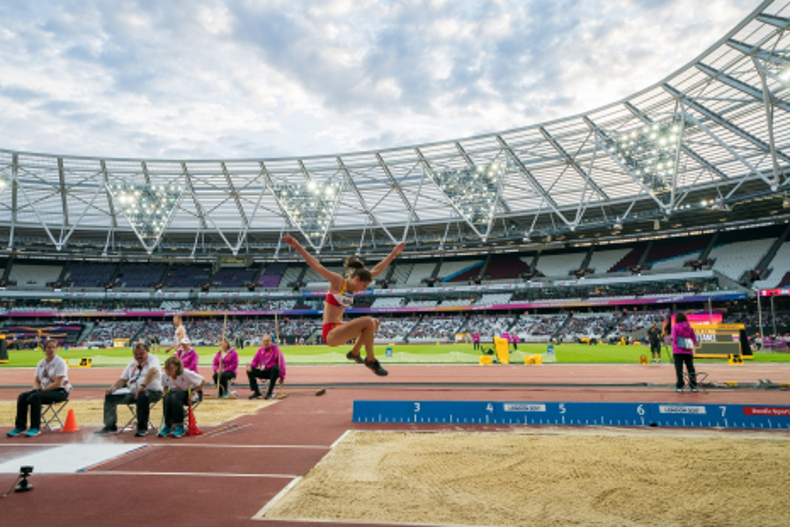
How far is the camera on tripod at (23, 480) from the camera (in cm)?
518.6
